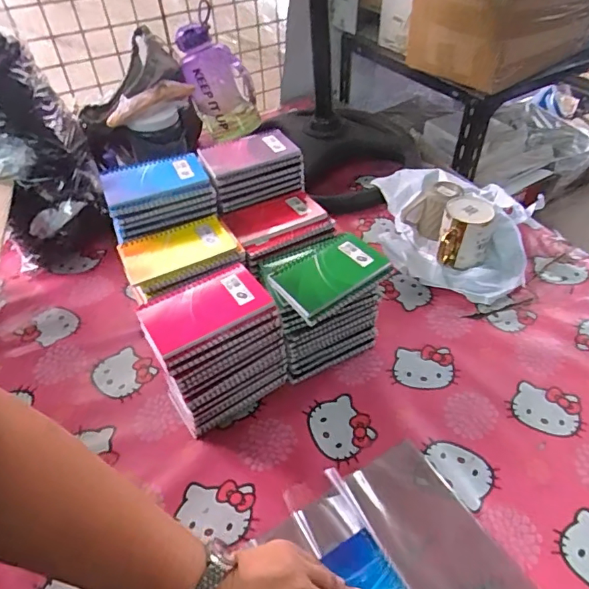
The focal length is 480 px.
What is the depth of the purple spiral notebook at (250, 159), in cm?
71.8
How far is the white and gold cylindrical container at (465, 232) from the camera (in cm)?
79.9
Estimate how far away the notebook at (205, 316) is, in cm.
54.5
